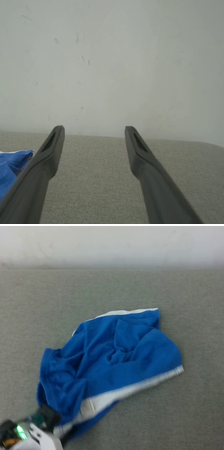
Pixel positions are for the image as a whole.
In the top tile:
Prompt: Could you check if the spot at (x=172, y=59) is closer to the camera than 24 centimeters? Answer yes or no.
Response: no

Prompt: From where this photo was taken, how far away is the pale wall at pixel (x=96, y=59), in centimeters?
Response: 47.0 centimeters

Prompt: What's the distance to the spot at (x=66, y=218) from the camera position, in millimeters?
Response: 221 millimeters

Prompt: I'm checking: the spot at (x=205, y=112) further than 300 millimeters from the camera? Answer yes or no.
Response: yes

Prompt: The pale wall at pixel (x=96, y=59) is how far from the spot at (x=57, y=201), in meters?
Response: 0.379 meters

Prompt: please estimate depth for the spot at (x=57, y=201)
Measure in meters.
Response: 0.242 meters

